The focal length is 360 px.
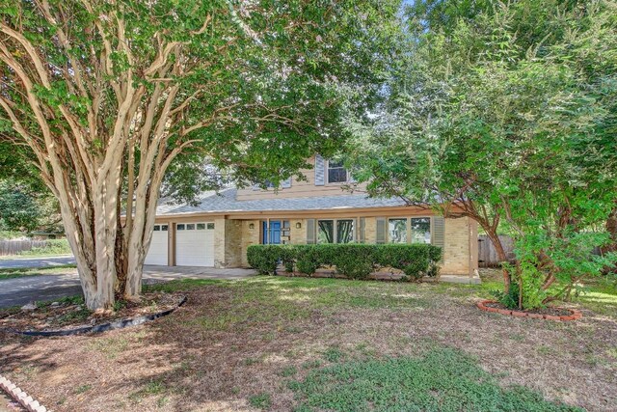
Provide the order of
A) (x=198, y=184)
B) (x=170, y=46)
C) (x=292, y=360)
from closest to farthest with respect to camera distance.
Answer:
1. (x=292, y=360)
2. (x=170, y=46)
3. (x=198, y=184)

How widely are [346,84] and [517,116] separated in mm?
3480

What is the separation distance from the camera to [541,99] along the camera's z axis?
5.05 metres

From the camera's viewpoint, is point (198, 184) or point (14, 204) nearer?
point (198, 184)

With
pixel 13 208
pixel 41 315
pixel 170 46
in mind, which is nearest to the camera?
pixel 170 46

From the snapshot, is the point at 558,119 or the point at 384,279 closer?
the point at 558,119

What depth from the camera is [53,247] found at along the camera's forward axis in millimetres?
29922

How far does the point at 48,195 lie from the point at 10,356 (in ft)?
38.1

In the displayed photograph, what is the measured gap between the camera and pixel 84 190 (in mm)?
7074

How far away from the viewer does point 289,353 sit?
456 cm

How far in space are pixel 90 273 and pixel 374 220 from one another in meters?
9.26

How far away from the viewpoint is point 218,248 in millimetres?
15484

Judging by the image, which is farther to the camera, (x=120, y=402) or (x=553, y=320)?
(x=553, y=320)

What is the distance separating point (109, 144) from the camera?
6555mm

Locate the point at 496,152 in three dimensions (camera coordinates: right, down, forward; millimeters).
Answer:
(2668, -755, 5129)

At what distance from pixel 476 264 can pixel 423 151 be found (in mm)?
8335

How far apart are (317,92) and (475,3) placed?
4.69 meters

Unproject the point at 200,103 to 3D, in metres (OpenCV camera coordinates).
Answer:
(-2.22, -2.10, 7.39)

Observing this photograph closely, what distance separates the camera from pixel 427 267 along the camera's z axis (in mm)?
10617

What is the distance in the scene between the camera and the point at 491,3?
720 cm

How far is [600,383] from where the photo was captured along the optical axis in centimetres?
367

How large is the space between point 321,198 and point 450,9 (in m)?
8.01

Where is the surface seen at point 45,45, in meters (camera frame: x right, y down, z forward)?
(-3.88, -2.36, 5.32)
